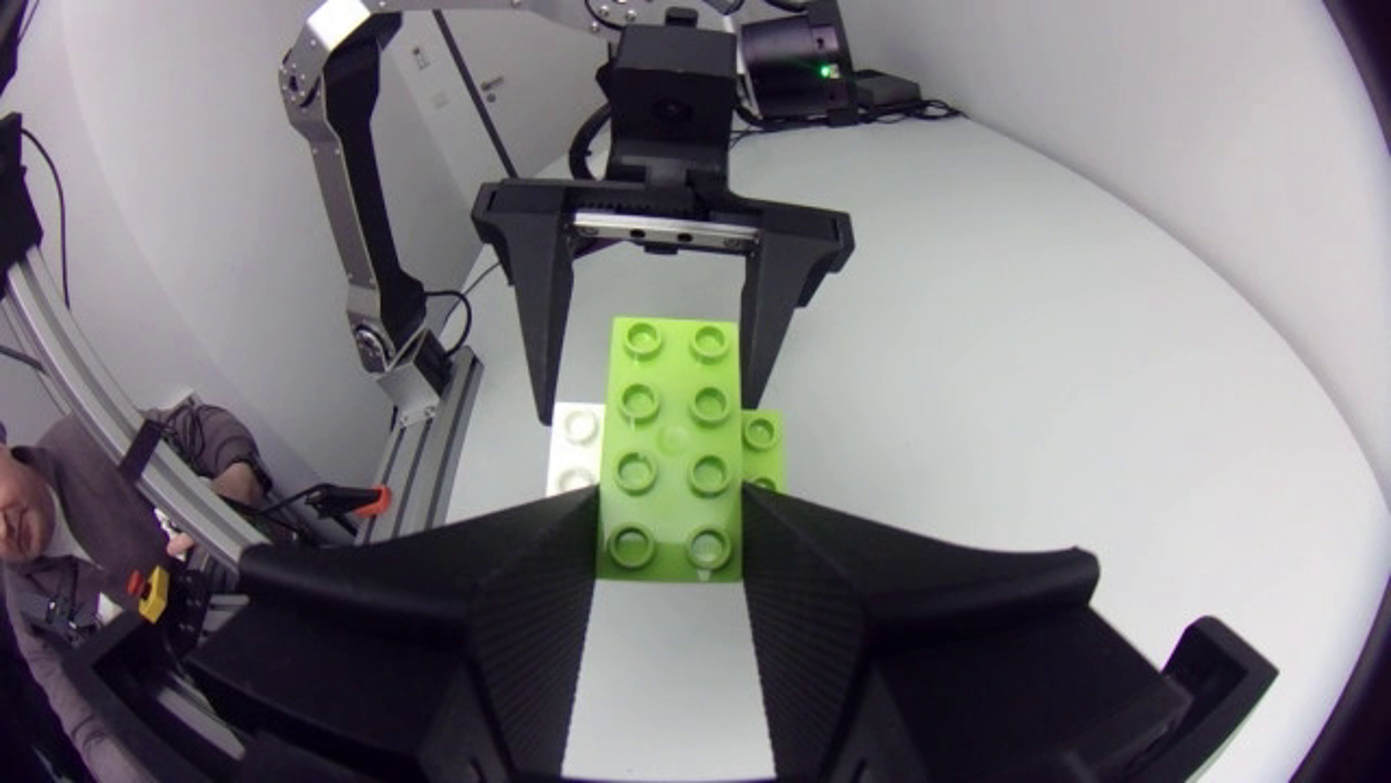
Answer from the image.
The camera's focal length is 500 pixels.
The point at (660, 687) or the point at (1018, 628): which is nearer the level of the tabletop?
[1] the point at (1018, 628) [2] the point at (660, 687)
[2]
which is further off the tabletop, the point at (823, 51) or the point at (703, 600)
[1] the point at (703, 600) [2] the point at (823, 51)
[2]
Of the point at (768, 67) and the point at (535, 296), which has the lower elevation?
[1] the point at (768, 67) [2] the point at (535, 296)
[2]
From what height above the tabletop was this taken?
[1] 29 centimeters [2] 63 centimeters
[1]
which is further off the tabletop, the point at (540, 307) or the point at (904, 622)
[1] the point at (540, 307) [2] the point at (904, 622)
[2]
